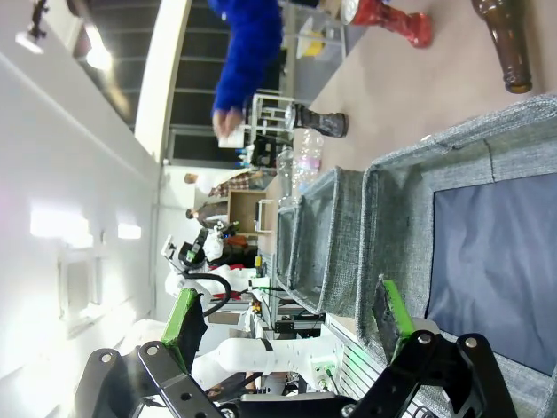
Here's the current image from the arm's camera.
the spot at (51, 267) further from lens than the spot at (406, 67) yes
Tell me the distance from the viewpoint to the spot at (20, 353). 1.57 meters
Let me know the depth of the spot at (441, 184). 0.34 meters
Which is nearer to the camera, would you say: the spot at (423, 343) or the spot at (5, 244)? the spot at (423, 343)
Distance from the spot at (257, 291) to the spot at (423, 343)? 2.40 meters
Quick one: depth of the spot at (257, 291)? 2.41 meters
